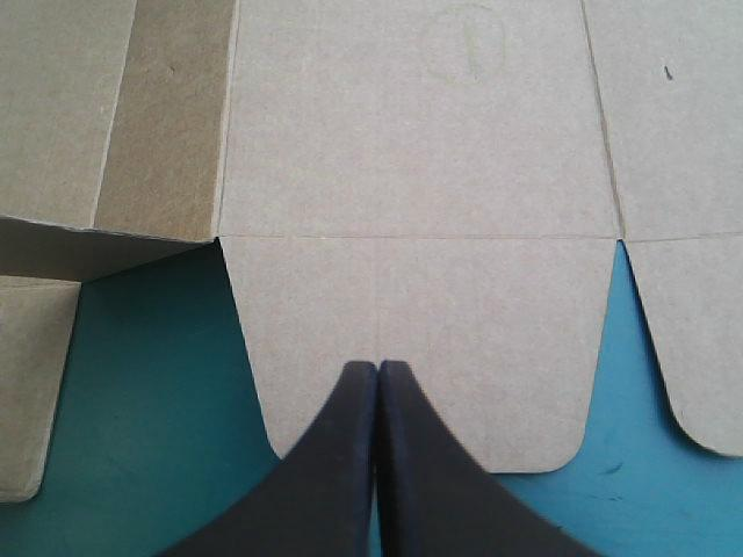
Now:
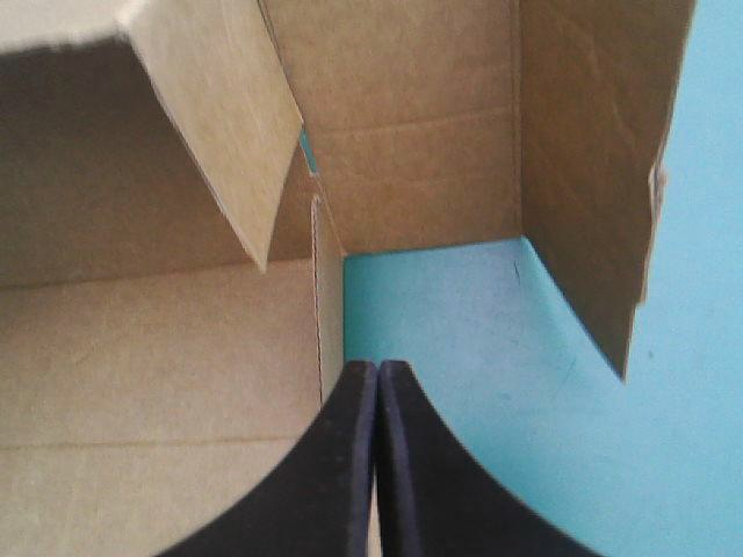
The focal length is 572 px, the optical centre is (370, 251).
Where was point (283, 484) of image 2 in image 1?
on the gripper
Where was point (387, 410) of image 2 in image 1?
on the gripper
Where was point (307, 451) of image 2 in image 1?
on the gripper
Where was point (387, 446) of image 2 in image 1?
on the gripper
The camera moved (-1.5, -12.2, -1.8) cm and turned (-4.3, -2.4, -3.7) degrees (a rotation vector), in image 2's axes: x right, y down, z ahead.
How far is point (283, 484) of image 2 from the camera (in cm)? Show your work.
In image 1: it moves with the camera, so can't triangulate
Depth: about 7.4 cm
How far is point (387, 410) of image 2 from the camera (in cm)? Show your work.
In image 1: it moves with the camera, so can't triangulate
Depth: about 9.7 cm
